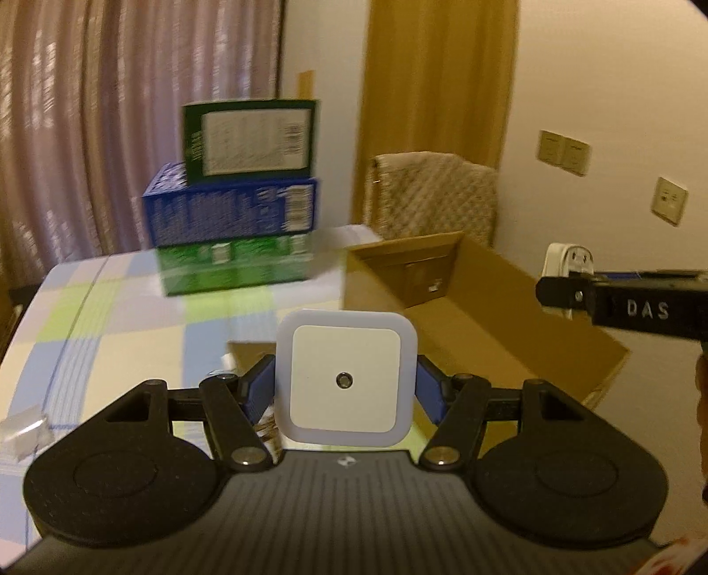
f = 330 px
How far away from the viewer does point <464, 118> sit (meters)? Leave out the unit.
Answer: 0.797
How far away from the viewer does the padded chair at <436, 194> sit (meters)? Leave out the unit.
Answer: 0.815
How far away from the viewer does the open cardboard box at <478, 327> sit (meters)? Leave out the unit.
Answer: 0.514
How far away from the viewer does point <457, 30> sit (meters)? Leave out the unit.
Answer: 0.641
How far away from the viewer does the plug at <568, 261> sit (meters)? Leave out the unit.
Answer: 0.175
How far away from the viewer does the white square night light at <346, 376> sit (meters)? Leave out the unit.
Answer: 0.134
